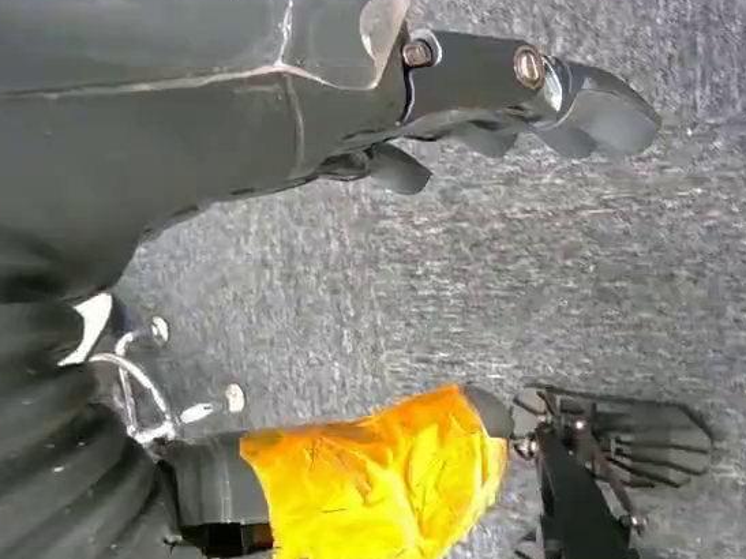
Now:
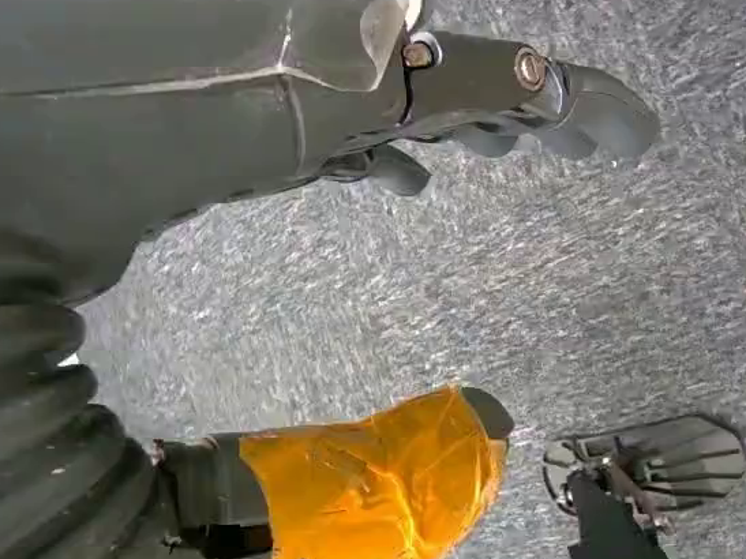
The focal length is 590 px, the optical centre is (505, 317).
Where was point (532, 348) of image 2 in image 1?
[536, 289]
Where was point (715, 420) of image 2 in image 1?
[694, 417]
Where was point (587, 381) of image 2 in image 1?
[581, 339]
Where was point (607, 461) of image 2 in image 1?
[580, 425]
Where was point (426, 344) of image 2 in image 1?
[424, 248]
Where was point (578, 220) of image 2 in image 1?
[630, 177]
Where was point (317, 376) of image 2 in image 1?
[295, 243]
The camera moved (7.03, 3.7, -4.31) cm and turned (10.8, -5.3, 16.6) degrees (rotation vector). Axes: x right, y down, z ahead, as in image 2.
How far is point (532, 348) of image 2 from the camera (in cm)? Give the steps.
Match in image 1: (536, 289)
Lens distortion: small
With the camera's turn undone = (536, 289) rotated by (-10.8, 5.3, -16.6) degrees = (598, 384)
Parallax in x = 598 − 532 = 66 px
Pixels from centre = 598 − 505 = 93 px
Depth = (focal length × move right − pixels from centre × move ahead) ÷ parallax = (590 × 7.03 − 93 × (-4.31)) ÷ 66 = (4147.7 − (-400.83)) ÷ 66 = 4548.53 ÷ 66 = 68.9 cm
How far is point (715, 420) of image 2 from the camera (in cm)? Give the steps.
Match in image 1: (694, 417)
Lens distortion: small
With the camera's turn undone = (694, 417) rotated by (-10.8, 5.3, -16.6) degrees = (805, 468)
Parallax in x = 805 − 715 = 90 px
Pixels from centre = 805 − 505 = 300 px
Depth = (focal length × move right − pixels from centre × move ahead) ÷ parallax = (590 × 7.03 − 300 × (-4.31)) ÷ 90 = (4147.7 − (-1293)) ÷ 90 = 5440.7 ÷ 90 = 60.5 cm
